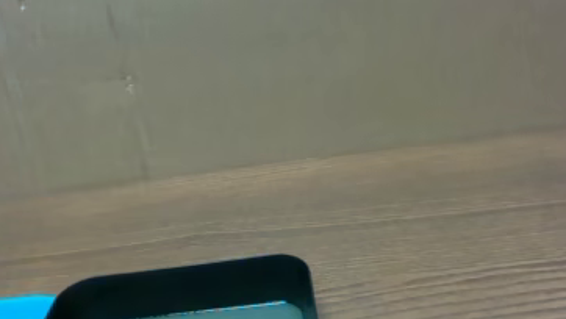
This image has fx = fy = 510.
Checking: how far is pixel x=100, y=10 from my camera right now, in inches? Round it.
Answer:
About 22 inches from the camera.
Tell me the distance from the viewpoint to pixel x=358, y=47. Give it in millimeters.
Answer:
596 millimeters.
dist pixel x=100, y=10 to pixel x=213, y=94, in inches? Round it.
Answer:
It comes to 6 inches.
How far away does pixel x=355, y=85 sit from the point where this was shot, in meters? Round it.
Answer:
0.61 meters from the camera.
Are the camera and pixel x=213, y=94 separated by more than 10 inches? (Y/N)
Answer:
Y
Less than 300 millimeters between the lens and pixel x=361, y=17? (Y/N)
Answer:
N
